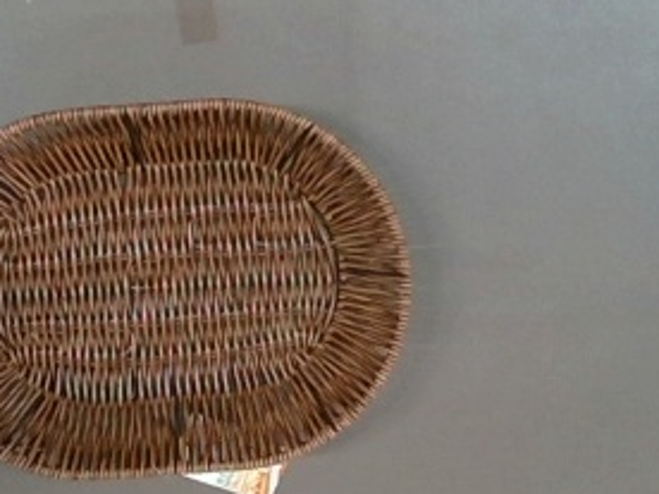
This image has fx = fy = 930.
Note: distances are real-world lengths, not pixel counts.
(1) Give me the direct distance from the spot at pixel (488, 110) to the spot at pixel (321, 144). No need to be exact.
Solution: 12 centimeters.
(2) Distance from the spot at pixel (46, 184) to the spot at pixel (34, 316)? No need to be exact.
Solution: 8 centimeters.
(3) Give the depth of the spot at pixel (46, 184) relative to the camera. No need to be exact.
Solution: 56 centimeters.
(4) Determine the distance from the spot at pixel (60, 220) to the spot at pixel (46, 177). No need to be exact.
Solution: 3 centimeters.
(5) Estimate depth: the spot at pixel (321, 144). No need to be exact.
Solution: 54 centimeters.
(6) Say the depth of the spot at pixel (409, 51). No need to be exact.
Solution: 57 centimeters.
